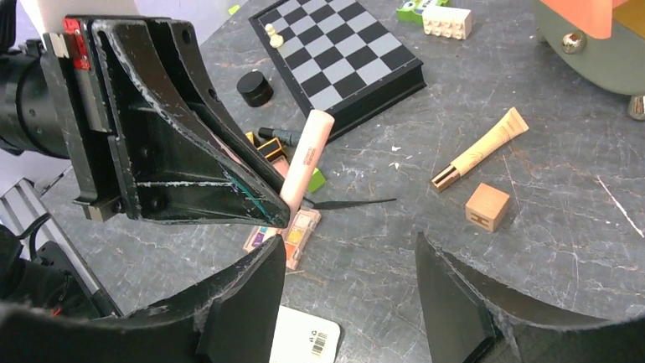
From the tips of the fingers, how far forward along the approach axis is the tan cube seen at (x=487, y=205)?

About 5.0 inches along the axis.

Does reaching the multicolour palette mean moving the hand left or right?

Left, as far as I can tell.

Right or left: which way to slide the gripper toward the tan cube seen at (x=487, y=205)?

Confirmed: right.

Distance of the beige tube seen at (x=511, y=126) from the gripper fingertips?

That's about 12.2 inches.

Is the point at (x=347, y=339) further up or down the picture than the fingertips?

The point at (x=347, y=339) is further down in the picture.

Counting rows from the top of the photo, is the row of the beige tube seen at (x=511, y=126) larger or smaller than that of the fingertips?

The row number is smaller for the beige tube seen at (x=511, y=126).

